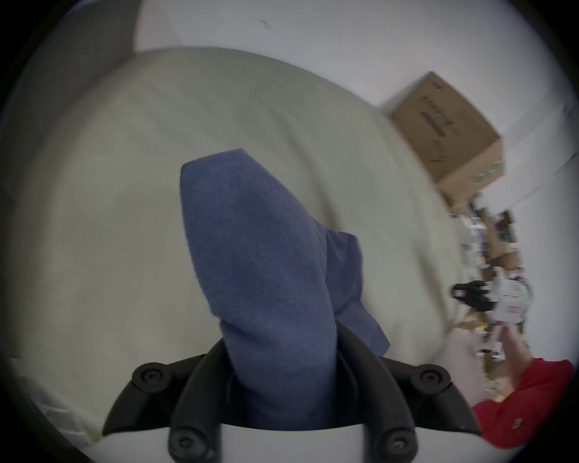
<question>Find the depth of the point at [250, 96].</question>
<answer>About 35.1 cm</answer>
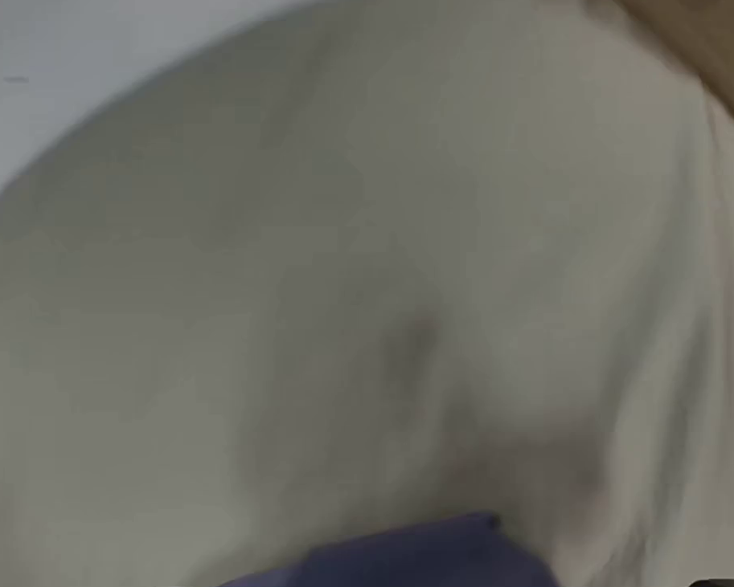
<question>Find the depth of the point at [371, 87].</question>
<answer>About 35.7 cm</answer>
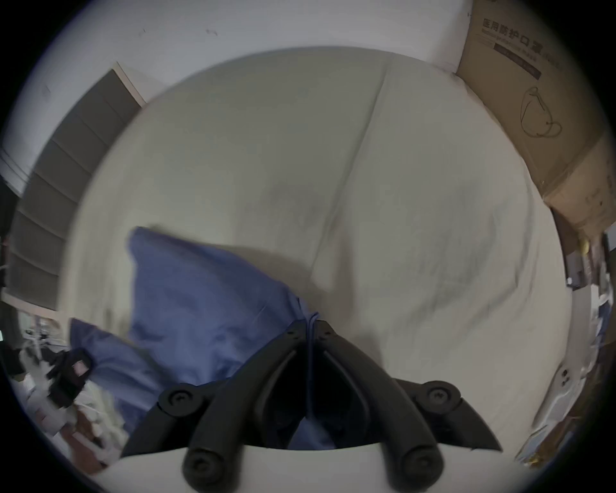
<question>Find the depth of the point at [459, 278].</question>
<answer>About 12.3 cm</answer>
